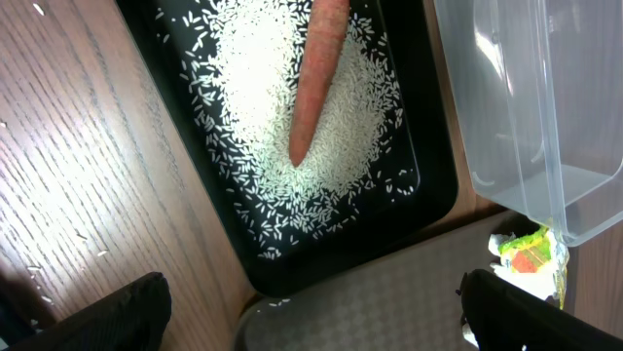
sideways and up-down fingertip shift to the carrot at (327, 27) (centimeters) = 1 to the right, 7 up
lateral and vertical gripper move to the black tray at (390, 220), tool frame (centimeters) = 7 to the right, 9 down
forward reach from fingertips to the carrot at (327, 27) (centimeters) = 17
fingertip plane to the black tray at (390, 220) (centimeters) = 17
